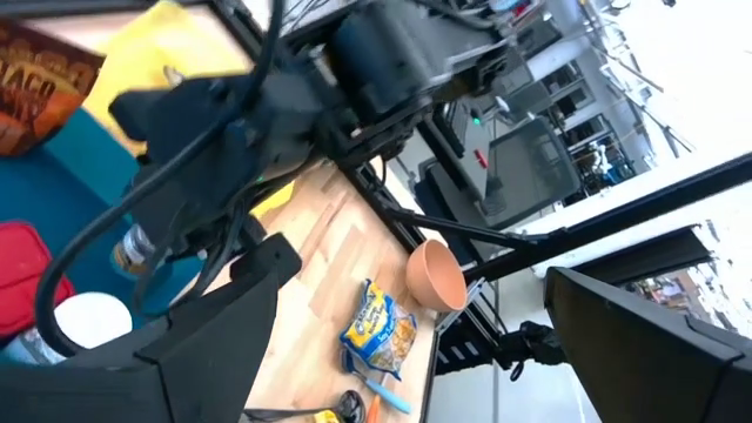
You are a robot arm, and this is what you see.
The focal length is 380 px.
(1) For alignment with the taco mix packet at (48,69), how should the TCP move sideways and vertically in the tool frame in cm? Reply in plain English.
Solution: The sideways and vertical offset from the gripper's axis to the taco mix packet at (48,69) is 26.9 centimeters to the left and 6.2 centimeters up.
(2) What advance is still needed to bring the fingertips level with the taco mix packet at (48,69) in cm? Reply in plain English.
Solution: Projected onto the approach axis, the distance from the fingertips to the taco mix packet at (48,69) comes to 21.8 centimeters.
